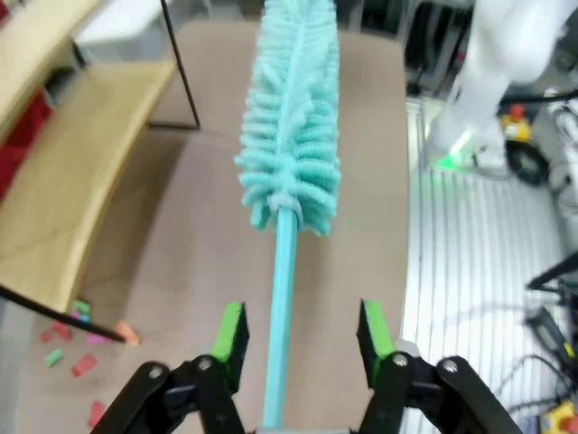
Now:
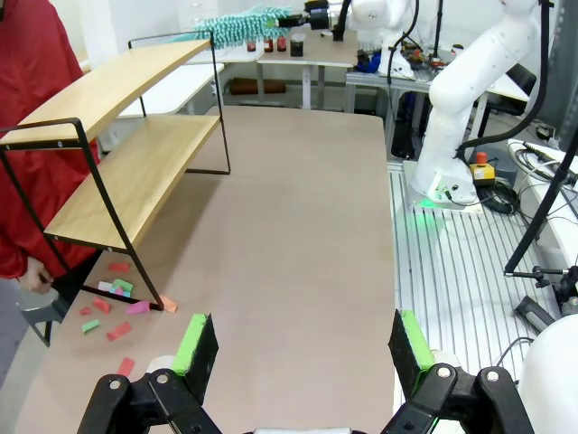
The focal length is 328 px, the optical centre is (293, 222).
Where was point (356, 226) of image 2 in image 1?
[362, 222]
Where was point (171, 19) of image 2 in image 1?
out of view
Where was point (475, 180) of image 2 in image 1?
[506, 141]
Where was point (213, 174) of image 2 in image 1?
[179, 129]
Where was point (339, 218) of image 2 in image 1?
[341, 208]
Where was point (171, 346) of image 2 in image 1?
hidden
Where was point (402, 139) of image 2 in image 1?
[414, 49]
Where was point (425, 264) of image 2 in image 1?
[438, 251]
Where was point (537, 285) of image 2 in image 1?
[557, 302]
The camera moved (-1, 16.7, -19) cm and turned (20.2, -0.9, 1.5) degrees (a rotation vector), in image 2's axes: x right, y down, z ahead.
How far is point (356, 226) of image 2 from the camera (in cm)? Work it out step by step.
Same point in image 1: (362, 222)
Lens distortion: small
Corrected for the turn = (362, 222) rotated by (-20.2, 0.9, -1.5) degrees = (374, 341)
Parallax in y = 341 − 226 = 115 px
Pixels from centre = 341 − 222 = 119 px
Depth = (focal length × move down − pixels from centre × move ahead) ÷ parallax = (328 × 16.7 − 119 × (-19)) ÷ 115 = (5477.6 − (-2261)) ÷ 115 = 7738.6 ÷ 115 = 67.3 cm
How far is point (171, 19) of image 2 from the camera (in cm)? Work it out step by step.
Same point in image 1: out of view, so can't triangulate
Depth ≈ 200.9 cm
